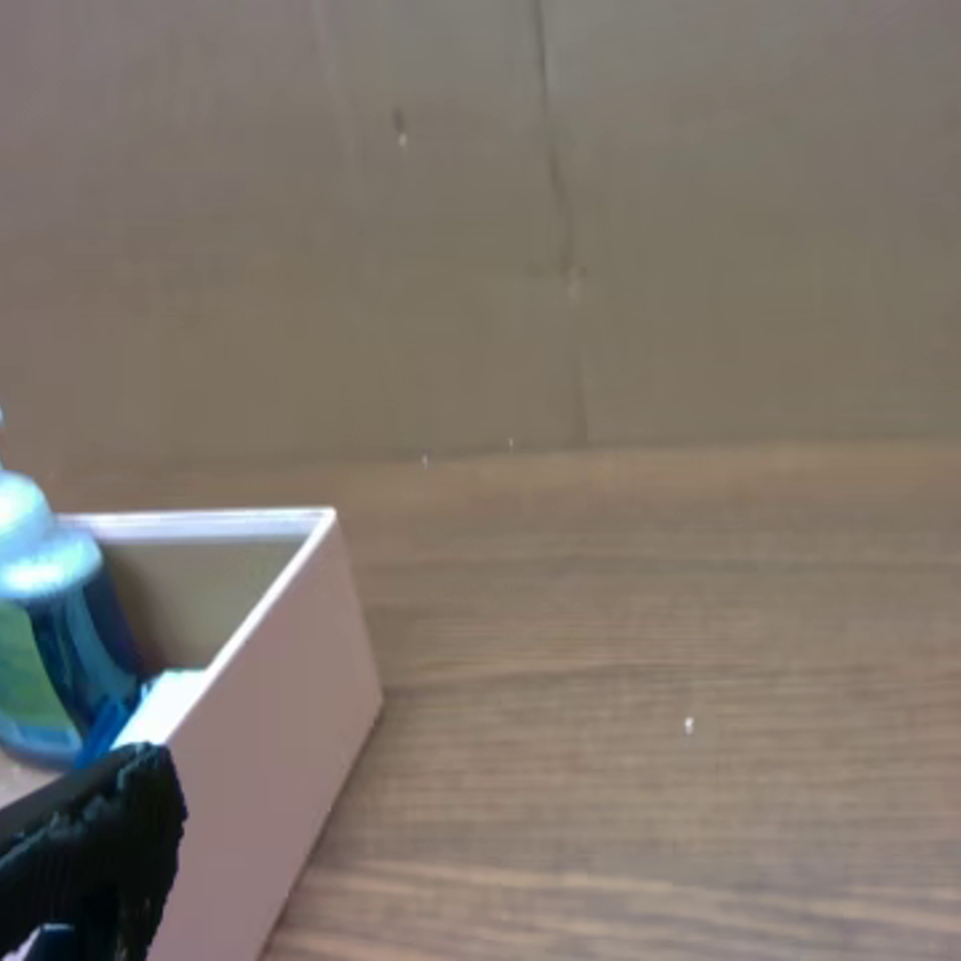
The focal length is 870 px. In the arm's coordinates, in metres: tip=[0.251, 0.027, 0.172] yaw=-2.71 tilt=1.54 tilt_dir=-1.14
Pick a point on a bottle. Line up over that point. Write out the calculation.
Bottle: at (14, 577)
Going straight down, the gripper lands: below the picture
Error right in the picture ≈ -0.234 m
Error up in the picture ≈ 0.214 m
Picture right, in the arm's axes = (cos(yaw), sin(yaw)) = (cos(-2.71), sin(-2.71)) = (-0.908, -0.418)
Picture up, in the arm's axes = (-sin(yaw), cos(yaw)) = (0.418, -0.908)
Move = error right · picture right + error up · picture up = -0.234 · (-0.908, -0.418) + 0.214 · (0.418, -0.908) = (0.302, -0.097) m
New position = tip + move = (0.251, 0.027) + (0.302, -0.097) = (0.553, -0.070) m
Length of the move = √(0.302² + (-0.097)²) = 0.317 m
Lined up already (within 0.02 m)? 0.317 ≥ 0.02, so no
